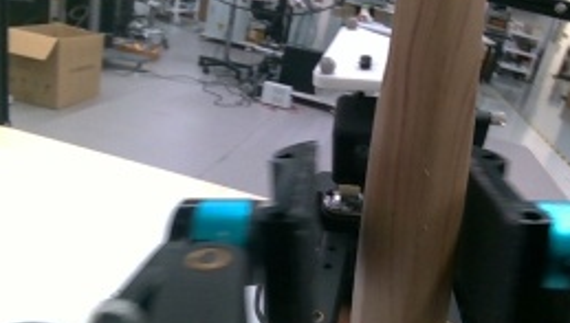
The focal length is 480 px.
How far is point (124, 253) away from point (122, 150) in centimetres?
176.5

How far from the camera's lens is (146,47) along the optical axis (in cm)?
372.7

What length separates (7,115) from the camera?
1.393 meters

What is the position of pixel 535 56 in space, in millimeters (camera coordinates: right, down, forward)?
(2410, -1017, 4341)

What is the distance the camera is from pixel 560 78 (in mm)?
4365

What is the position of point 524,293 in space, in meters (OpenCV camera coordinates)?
(0.038, 0.021, 0.072)

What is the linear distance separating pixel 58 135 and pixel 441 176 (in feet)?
7.684

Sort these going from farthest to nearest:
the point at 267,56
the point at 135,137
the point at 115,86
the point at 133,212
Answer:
the point at 267,56
the point at 115,86
the point at 135,137
the point at 133,212

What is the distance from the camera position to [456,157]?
0.085 metres

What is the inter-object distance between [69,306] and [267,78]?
130.44 inches

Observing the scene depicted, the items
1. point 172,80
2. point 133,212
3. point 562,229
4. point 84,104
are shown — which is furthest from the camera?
point 172,80

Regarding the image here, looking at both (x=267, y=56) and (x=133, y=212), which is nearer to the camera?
(x=133, y=212)

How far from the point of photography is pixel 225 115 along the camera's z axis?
2.868m

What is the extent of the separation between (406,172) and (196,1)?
16.717 feet

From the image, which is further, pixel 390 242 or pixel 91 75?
pixel 91 75

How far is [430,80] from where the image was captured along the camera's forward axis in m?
0.083

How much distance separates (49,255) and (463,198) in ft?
1.516

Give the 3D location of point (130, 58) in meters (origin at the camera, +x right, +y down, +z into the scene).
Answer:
(-1.126, -0.767, 3.674)

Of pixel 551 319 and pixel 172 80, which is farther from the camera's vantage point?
pixel 172 80

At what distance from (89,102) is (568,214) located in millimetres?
2817

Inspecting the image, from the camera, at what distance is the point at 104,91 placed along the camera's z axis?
2882mm

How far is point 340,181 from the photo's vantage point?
0.594 ft

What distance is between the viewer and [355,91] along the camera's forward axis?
164 millimetres
